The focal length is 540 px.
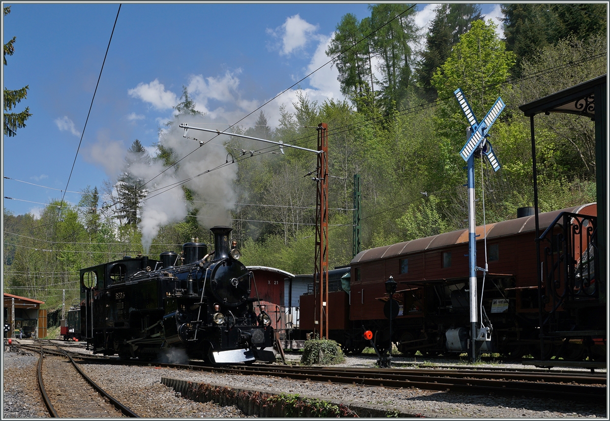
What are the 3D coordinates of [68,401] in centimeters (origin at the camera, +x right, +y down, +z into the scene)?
(-394, 320, 901)

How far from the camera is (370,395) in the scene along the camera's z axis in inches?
310

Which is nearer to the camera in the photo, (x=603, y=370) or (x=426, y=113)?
(x=603, y=370)

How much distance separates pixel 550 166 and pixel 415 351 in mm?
16655

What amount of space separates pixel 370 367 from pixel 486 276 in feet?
13.6

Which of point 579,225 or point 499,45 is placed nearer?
point 579,225

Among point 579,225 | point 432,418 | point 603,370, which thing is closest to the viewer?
point 432,418

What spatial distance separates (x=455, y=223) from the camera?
31.5 m

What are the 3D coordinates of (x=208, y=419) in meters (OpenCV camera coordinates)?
(-1.12, 2.43, 6.27)

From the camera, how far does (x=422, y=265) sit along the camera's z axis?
17.8 meters

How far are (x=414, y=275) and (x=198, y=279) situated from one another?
7.25m

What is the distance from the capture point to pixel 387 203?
38906 mm

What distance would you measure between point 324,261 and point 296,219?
26580 mm

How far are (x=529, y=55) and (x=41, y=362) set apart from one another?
120ft

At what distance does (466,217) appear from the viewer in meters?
31.2

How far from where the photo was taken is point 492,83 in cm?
3316

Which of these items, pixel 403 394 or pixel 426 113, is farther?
pixel 426 113

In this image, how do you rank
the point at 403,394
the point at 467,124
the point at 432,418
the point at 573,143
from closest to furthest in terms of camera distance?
the point at 432,418, the point at 403,394, the point at 573,143, the point at 467,124

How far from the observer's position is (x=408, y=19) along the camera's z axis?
179 feet

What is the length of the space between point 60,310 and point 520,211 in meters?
59.7

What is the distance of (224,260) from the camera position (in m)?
15.6

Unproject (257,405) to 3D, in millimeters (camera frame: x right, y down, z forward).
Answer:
(-651, 2675, 7391)

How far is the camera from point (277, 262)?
41.1 meters
